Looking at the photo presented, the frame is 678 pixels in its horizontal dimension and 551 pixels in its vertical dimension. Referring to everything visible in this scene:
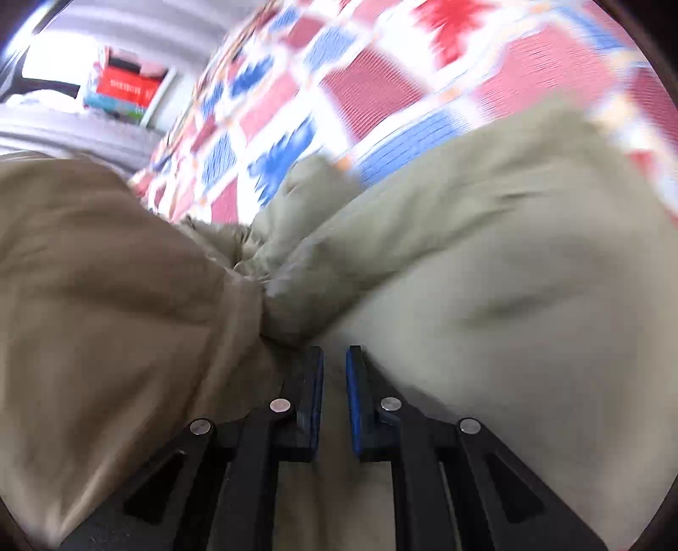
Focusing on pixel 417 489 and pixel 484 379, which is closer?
pixel 417 489

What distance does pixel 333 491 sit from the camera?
105mm

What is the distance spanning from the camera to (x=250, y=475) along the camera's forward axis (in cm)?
4.9

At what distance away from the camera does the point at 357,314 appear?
0.139 meters

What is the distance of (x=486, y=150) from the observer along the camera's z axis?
0.381 feet

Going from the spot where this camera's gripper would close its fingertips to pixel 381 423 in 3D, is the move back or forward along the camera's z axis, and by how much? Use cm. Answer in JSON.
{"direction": "back", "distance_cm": 5.5}

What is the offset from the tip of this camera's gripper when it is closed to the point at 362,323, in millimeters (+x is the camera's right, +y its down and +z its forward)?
(15, -19, 5)

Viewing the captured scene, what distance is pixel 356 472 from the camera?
0.347 ft

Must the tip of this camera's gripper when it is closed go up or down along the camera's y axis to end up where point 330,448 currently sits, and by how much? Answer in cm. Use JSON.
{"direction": "down", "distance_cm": 4.3}

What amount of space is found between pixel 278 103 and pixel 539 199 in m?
0.390

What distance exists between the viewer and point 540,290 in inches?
3.84

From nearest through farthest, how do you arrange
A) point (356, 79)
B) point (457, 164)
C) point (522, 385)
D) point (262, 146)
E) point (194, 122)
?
1. point (522, 385)
2. point (457, 164)
3. point (356, 79)
4. point (262, 146)
5. point (194, 122)

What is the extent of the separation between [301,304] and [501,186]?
13.2 cm

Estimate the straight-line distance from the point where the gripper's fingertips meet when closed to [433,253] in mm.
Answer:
77

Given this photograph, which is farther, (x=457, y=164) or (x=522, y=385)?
(x=457, y=164)

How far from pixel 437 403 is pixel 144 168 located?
1.346 m

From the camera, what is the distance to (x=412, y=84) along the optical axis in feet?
0.622

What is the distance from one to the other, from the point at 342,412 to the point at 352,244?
0.088 m

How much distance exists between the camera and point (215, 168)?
430 millimetres

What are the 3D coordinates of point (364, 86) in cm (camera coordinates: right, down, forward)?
(3.7, -23.2, 22.9)

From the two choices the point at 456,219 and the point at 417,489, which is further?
the point at 456,219

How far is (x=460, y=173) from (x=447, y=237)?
4.0cm

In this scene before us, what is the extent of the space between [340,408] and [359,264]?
0.076 meters

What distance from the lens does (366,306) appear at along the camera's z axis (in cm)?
13.8

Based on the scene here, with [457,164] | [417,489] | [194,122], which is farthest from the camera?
[194,122]

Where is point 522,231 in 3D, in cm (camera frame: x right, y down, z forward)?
(9.9, -3.0, 10.7)

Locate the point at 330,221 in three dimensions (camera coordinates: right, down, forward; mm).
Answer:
(-1, -41, 153)
